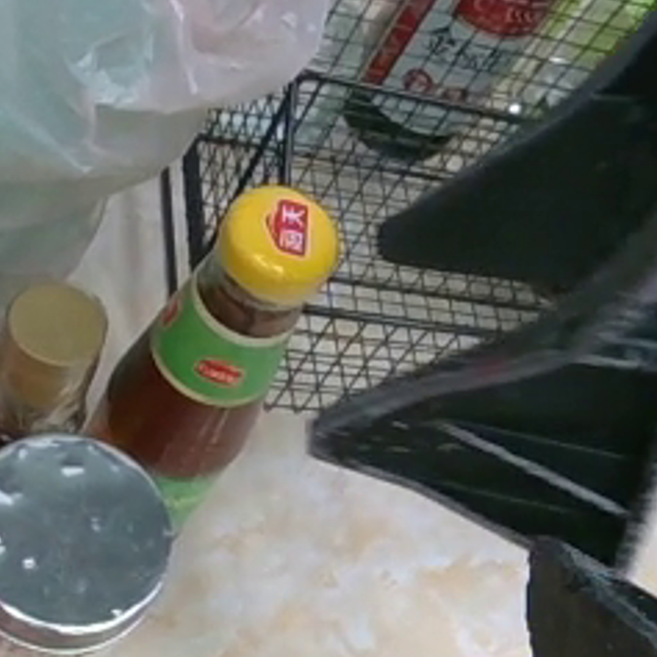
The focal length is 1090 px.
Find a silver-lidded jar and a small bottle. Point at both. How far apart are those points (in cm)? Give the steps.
Silver-lidded jar: at (62, 536), depth ≈ 28.0 cm
Small bottle: at (189, 383), depth ≈ 33.4 cm
Offset across the image ≈ 5.3 cm
Depth offset = 33.4 − 28.0 = 5.4 cm
Distance = √(offset across the image² + depth offset²) = √(5.3² + 5.4²) = 7.6 cm
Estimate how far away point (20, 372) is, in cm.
30.8
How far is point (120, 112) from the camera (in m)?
0.259
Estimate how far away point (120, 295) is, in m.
0.505
